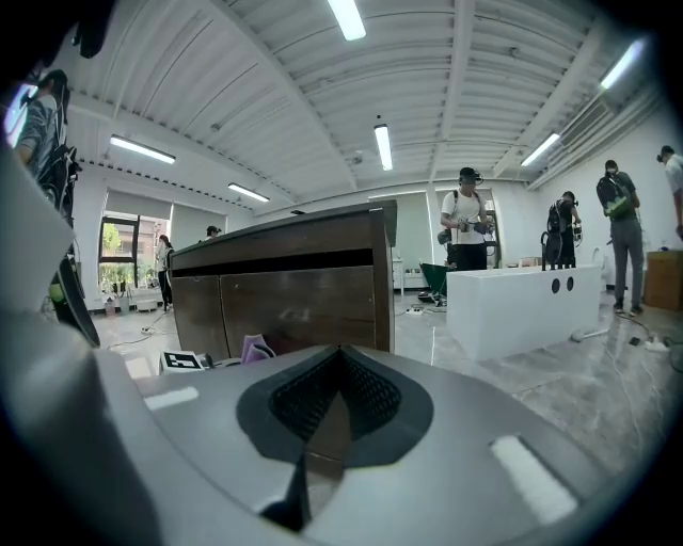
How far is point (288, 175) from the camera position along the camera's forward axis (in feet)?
11.209

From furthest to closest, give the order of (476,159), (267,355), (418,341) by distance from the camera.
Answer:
1. (476,159)
2. (418,341)
3. (267,355)

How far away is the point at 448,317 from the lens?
4.786ft

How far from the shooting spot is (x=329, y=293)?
0.239 meters

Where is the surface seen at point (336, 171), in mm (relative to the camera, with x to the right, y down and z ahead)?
(-97, -2188, 3436)

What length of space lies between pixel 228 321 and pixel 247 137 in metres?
3.103

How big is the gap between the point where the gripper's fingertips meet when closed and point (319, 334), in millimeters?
154

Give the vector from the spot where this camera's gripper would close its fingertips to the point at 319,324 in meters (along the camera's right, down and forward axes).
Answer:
(-0.027, 0.042, 0.140)

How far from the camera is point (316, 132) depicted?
6.628 ft

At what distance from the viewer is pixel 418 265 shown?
383.9cm

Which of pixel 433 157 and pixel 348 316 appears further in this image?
pixel 433 157

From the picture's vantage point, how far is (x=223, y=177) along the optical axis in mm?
3001

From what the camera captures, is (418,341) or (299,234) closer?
(299,234)

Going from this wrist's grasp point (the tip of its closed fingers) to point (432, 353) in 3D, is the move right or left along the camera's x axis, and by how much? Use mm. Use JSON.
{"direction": "right", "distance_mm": 732}

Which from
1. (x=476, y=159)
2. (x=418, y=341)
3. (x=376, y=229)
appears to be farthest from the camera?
(x=476, y=159)

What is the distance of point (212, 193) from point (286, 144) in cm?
281.9

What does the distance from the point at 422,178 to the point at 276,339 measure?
4.537 metres

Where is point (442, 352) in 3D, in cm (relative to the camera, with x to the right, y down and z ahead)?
(80.4, 69.2, 106.4)

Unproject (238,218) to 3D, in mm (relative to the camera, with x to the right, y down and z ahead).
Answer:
(-3356, -1551, 4670)

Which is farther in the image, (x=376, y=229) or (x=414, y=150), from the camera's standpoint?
(x=414, y=150)

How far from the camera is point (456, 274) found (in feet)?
4.261

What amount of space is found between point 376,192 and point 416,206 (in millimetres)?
1132

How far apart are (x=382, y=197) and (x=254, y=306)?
441.2 cm

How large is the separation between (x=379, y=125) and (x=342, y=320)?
8.606ft

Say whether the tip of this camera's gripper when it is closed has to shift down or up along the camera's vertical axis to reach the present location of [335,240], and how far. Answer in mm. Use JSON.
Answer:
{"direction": "up", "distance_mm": 90}

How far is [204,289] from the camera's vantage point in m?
0.367

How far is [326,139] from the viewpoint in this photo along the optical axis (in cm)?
217.9
